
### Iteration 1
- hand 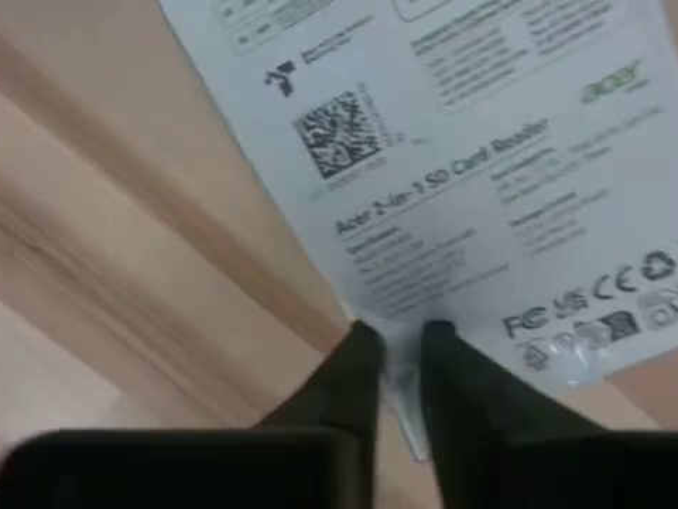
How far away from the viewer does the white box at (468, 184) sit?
around 8.9 centimeters
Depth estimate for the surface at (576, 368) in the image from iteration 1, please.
around 9.4 centimeters

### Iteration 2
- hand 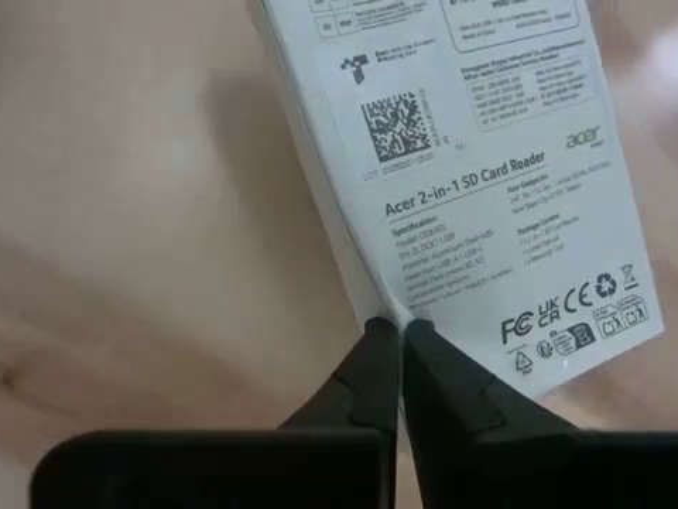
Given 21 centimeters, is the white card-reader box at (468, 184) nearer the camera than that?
yes
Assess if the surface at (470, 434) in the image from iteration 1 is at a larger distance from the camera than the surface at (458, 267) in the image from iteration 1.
no
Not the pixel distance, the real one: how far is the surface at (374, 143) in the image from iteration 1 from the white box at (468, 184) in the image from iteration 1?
around 2.0 centimeters
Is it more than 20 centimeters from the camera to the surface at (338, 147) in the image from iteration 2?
no
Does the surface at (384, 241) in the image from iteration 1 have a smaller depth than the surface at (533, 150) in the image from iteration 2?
yes
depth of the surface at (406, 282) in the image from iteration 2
around 10.6 centimeters
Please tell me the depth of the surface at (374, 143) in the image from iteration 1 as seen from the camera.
around 8.8 centimeters
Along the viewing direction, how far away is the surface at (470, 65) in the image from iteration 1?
around 8.4 centimeters
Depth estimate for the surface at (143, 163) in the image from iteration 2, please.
around 11.8 centimeters
